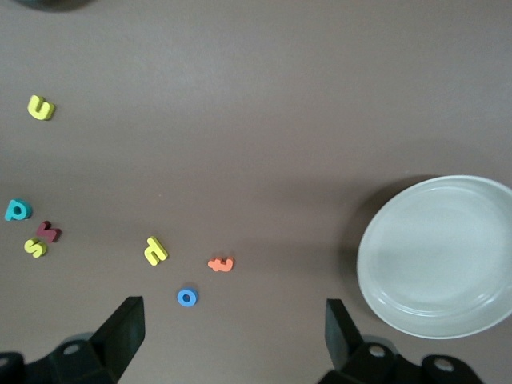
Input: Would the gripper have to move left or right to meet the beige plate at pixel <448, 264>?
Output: The answer is right.
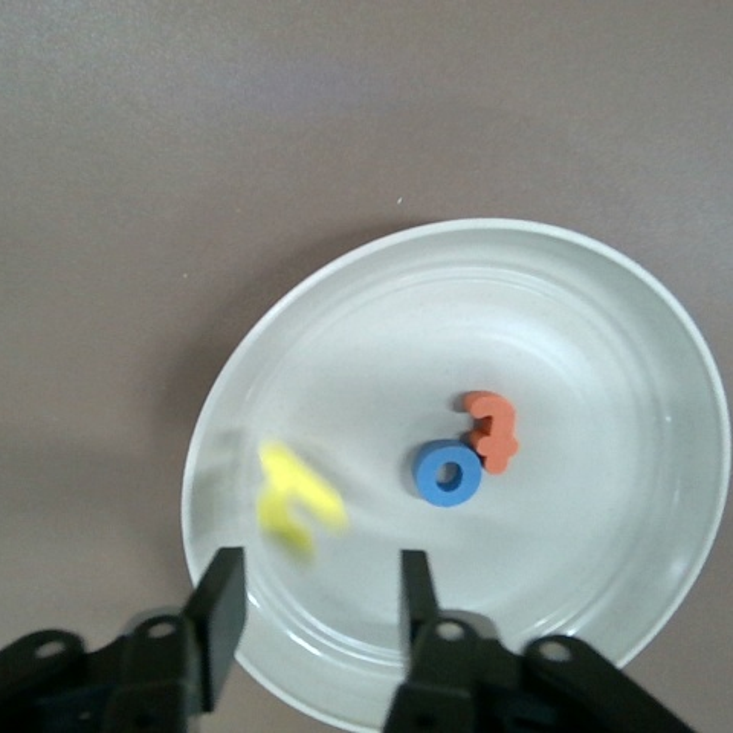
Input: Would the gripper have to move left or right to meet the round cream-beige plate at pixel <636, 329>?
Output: The answer is right.
